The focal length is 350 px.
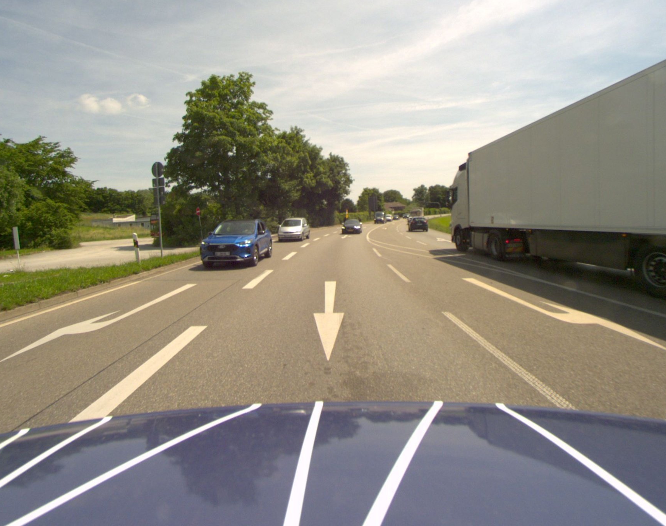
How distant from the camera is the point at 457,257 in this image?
13.8 metres

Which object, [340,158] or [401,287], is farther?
[340,158]

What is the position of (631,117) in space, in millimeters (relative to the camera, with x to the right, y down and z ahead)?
(5354, -2618, 6316)

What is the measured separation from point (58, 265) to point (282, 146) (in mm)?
20271

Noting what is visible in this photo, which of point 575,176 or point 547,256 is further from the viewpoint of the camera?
point 547,256

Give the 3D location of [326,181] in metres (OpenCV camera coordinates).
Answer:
(-0.87, -10.56, 44.64)

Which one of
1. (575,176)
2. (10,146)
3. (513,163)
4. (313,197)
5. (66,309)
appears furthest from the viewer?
(313,197)

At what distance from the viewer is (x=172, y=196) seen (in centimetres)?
2729

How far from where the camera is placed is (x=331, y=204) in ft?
207

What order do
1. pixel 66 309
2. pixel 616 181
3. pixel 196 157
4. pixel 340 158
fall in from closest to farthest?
pixel 616 181 < pixel 66 309 < pixel 196 157 < pixel 340 158

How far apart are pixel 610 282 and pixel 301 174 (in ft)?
116

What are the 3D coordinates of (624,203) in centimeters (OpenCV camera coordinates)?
(541, -112, 671)

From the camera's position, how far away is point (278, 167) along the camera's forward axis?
32.7 m

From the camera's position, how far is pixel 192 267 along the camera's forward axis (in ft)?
43.0

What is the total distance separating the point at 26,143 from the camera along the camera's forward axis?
29.4 m

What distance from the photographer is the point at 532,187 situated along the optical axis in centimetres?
948

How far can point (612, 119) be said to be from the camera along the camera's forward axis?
6.73 meters

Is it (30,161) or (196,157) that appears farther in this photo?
(30,161)

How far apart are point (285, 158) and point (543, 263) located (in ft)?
82.0

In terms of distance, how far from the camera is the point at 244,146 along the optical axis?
86.1 feet

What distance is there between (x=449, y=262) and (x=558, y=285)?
4.26m

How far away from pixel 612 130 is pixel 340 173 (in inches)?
1987

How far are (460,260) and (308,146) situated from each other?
1421 inches
